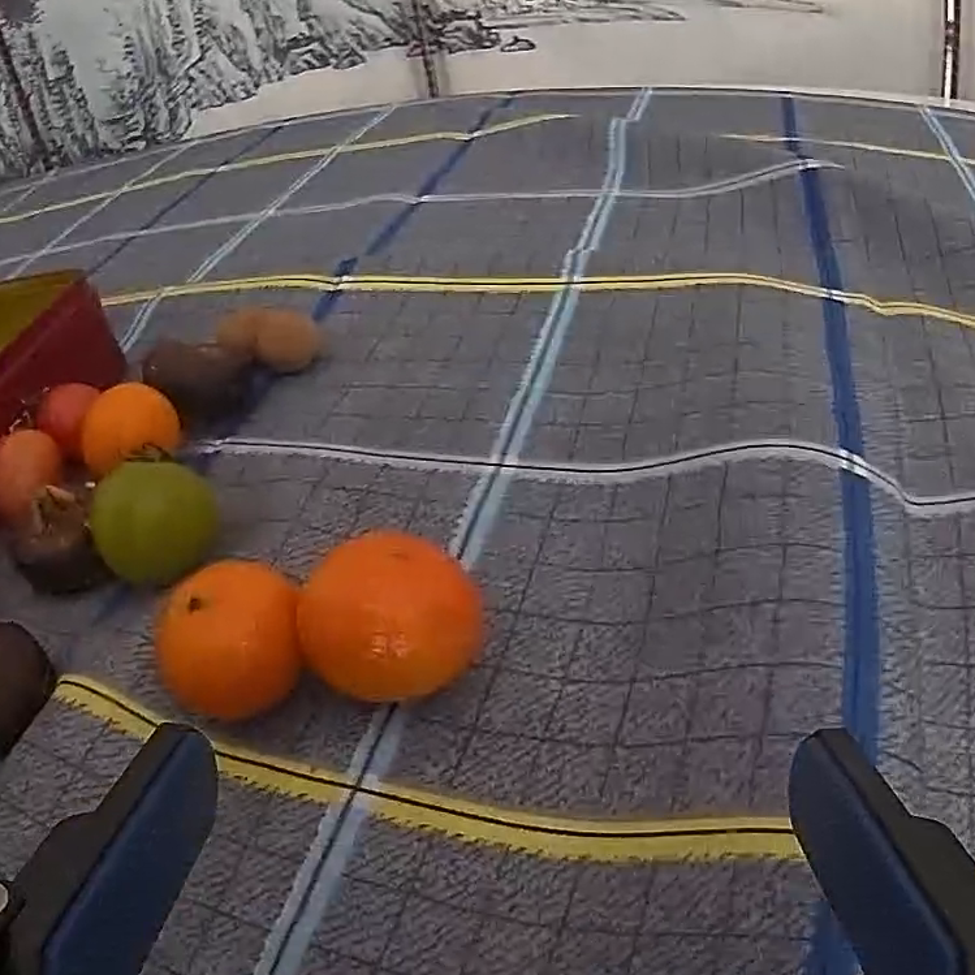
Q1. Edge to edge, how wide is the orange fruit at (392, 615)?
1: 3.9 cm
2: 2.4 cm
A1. 1

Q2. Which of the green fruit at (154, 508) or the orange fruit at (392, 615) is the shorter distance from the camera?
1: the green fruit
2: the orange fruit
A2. 2

